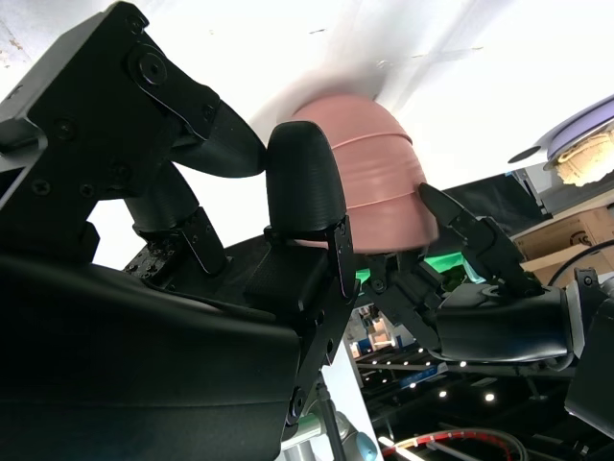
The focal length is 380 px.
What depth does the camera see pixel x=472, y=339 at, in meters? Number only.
0.250
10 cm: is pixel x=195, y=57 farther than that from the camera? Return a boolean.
True
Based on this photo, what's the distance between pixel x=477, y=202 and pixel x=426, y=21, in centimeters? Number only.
79.3
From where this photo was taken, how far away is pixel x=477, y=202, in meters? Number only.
0.975
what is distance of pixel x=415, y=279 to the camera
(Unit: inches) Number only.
11.4
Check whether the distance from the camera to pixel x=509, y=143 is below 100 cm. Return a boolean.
True
